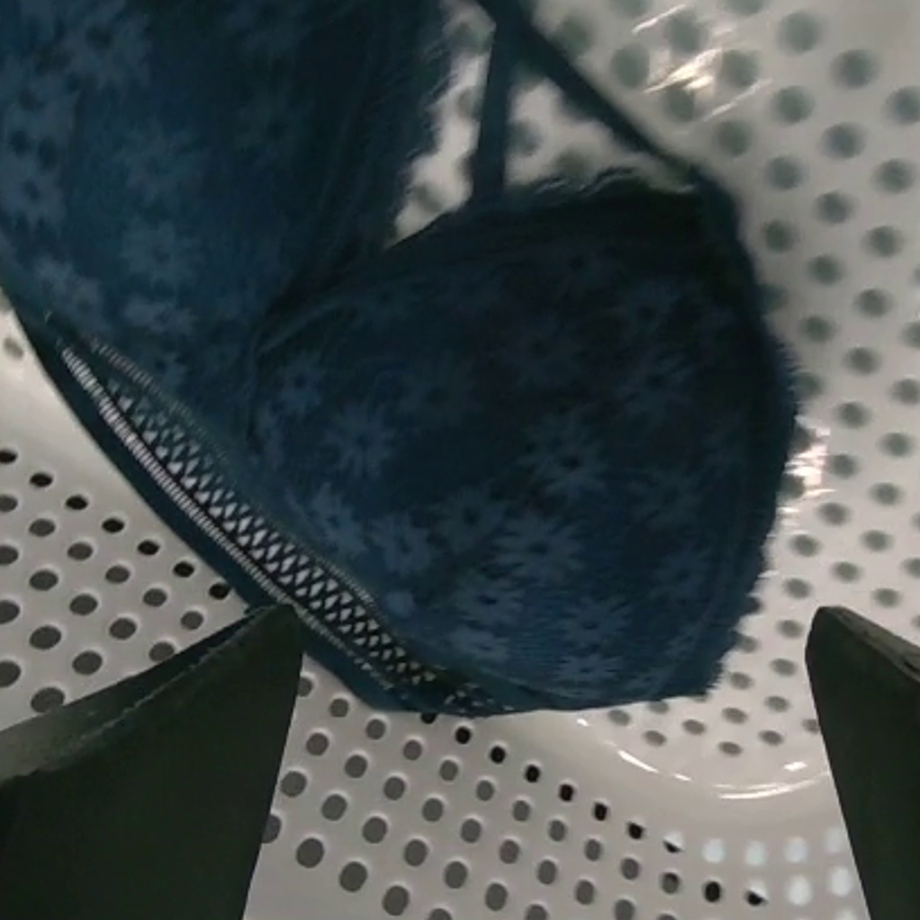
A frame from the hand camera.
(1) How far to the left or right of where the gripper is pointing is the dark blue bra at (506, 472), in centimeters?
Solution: left: 0.9
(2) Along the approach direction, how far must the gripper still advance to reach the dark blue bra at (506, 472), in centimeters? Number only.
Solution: 4.8
